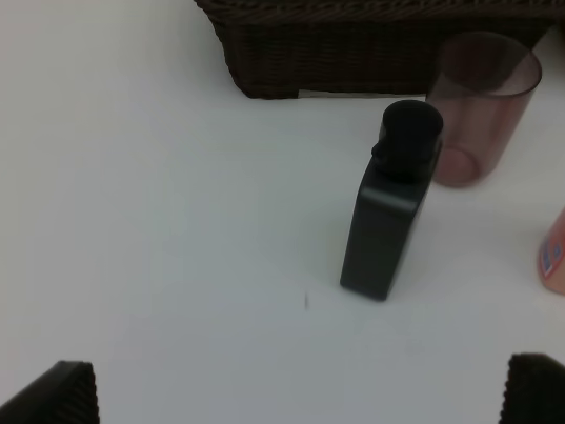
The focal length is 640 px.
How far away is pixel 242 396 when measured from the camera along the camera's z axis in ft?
1.254

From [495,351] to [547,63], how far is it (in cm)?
32.2

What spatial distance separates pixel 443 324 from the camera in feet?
1.383

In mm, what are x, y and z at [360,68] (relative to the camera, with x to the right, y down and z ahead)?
(64, -118, 528)

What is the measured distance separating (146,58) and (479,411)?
408mm

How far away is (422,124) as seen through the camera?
34.7 cm

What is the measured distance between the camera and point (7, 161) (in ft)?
1.629

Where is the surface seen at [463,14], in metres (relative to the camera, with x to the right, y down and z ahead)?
(0.128, -0.141, 0.461)

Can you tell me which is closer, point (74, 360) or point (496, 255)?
point (74, 360)

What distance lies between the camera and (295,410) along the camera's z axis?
1.240 feet

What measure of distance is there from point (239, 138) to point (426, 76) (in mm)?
166

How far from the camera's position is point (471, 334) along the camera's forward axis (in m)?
0.418

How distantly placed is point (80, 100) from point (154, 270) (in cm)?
19.3

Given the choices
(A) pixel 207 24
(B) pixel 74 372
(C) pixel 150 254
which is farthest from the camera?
(A) pixel 207 24

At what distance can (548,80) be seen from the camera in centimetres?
59.2

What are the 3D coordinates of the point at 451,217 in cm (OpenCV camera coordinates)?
(12.7, 0.4, 48.2)

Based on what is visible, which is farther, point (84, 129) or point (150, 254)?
point (84, 129)

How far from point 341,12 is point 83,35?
0.273 meters

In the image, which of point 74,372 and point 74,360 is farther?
point 74,360

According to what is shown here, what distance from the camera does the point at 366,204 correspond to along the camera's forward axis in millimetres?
359

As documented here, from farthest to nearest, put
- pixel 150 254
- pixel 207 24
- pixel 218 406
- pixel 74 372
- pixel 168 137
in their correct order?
pixel 207 24
pixel 168 137
pixel 150 254
pixel 218 406
pixel 74 372

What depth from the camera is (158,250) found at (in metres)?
0.448

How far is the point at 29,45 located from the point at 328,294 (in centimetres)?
37.1
